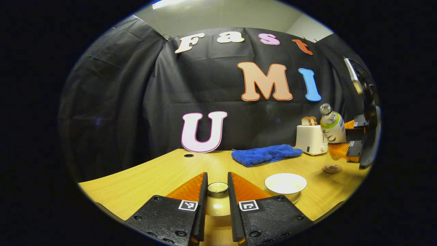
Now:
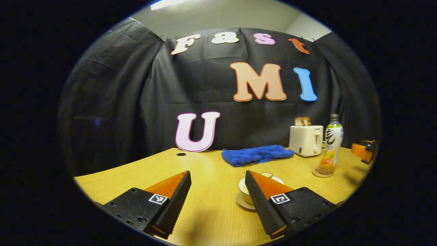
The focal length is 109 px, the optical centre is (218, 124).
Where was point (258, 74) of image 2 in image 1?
[265, 74]
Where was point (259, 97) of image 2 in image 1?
[267, 97]
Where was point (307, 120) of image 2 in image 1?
[314, 119]
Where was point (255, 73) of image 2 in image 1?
[262, 73]
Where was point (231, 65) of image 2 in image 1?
[238, 65]
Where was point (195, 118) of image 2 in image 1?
[201, 118]
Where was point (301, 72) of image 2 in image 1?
[305, 73]
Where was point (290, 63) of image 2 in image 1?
[295, 64]
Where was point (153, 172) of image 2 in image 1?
[163, 176]
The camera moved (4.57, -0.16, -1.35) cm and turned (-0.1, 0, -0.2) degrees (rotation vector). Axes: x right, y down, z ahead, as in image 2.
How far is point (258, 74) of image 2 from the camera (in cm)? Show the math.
In image 1: (265, 74)
Lens distortion: too large to triangulate
Depth: about 64.3 cm
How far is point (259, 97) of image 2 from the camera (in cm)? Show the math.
In image 1: (267, 97)
Lens distortion: too large to triangulate
Depth: about 63.8 cm
